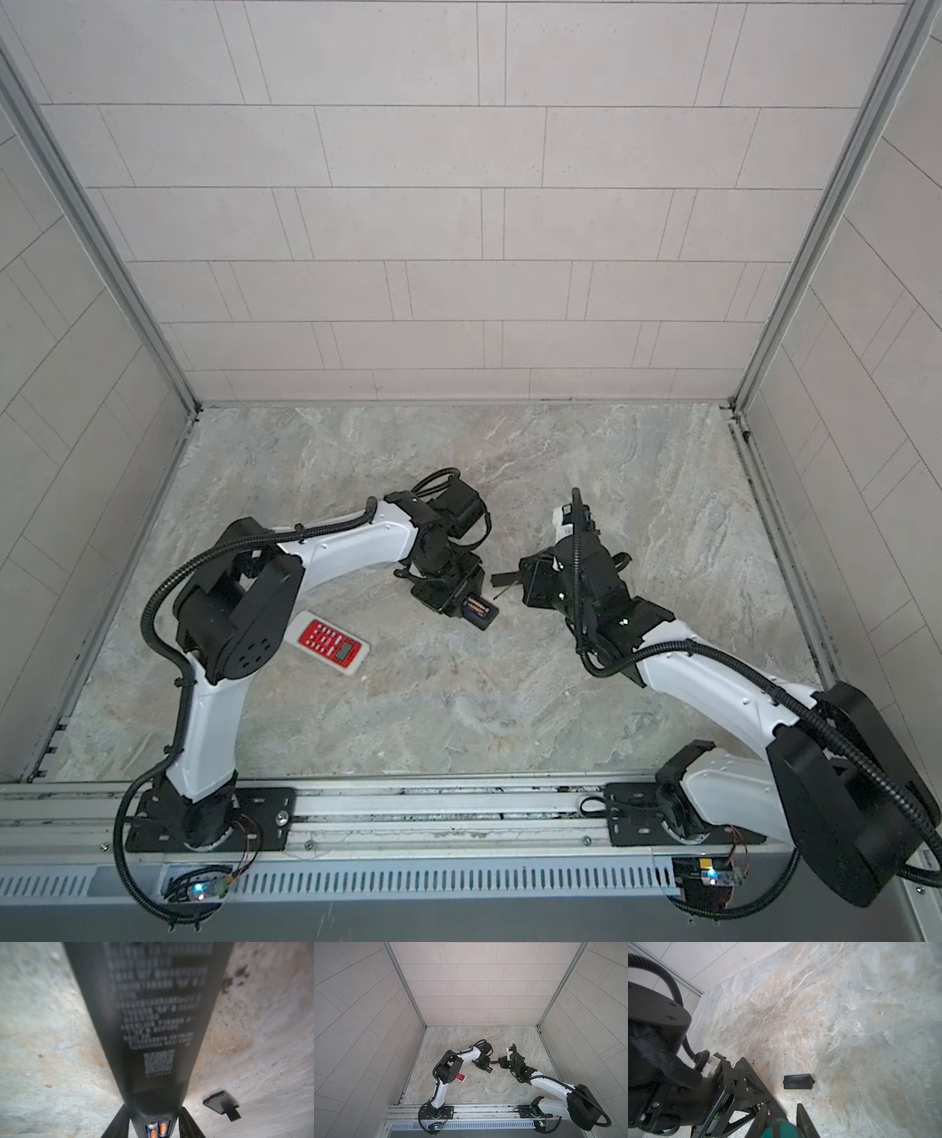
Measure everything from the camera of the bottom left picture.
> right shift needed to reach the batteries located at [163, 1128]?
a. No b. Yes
b.
